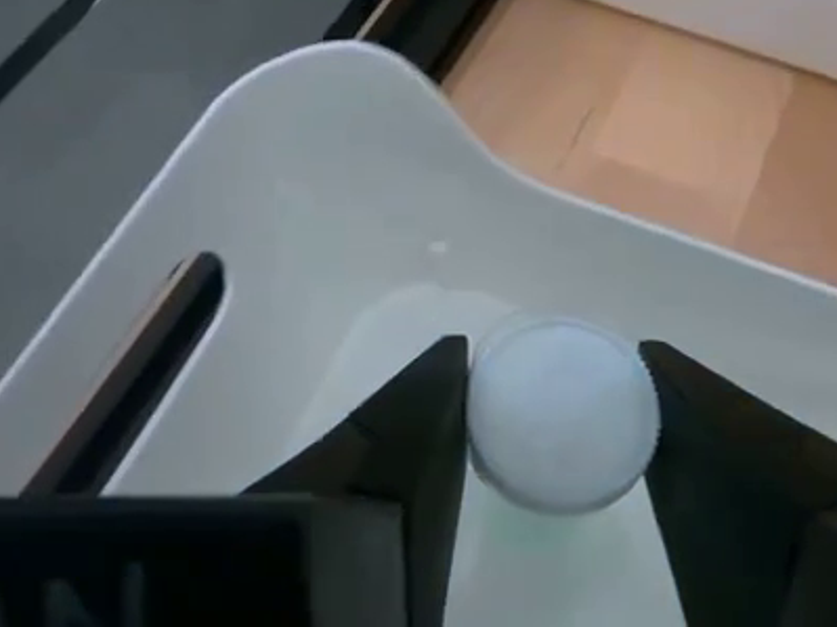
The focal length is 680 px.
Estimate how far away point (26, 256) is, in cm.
111.9
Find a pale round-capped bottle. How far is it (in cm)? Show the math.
Location: (559, 412)
Edges: (555, 319), (571, 513)
Size in pixels = √((571 − 555)² + (513 − 319)²) = 195 px
True size ≈ 2.5 cm
Depth = focal length × true size / size in pixels = 680 × 2.5 / 195 = 8.7 cm
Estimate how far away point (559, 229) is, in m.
0.135
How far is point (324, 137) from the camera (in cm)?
12.8
